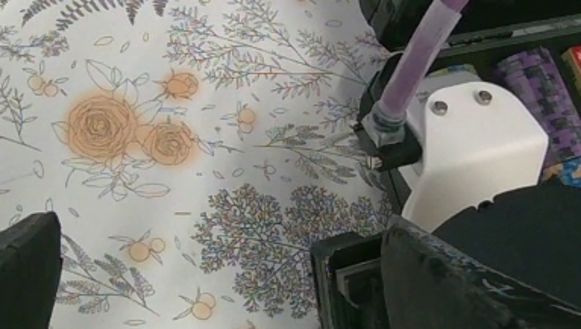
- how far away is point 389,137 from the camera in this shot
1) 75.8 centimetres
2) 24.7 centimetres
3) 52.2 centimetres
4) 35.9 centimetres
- 2
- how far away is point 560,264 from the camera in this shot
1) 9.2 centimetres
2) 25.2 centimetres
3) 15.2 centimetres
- 3
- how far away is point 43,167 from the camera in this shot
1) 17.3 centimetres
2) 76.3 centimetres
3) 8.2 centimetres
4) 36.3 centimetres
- 4
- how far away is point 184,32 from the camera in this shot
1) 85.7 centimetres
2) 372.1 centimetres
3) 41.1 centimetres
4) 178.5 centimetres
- 3
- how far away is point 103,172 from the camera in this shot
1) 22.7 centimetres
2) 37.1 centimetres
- 2
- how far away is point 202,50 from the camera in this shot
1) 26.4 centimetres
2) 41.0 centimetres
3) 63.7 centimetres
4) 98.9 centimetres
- 2
